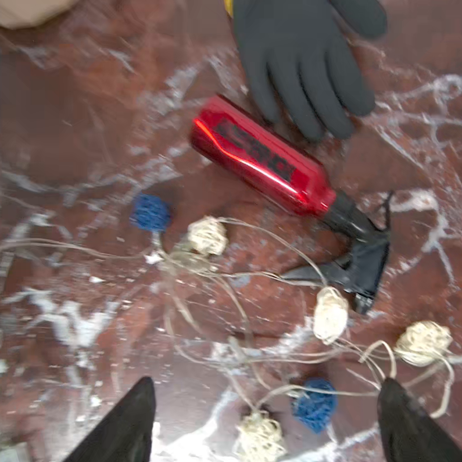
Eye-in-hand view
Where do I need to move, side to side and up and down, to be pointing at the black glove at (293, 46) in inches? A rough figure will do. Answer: 1 inch right and 4 inches up, then it's aligned.
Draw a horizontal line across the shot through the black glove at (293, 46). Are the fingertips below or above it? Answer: In the shot, the fingertips are below the black glove at (293, 46).
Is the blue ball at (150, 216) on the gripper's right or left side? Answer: Going by the photo, left.
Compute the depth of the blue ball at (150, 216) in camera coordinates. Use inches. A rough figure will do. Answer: The camera is 9 inches from the blue ball at (150, 216).
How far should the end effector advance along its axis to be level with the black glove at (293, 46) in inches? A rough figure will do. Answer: Something like 9 inches.
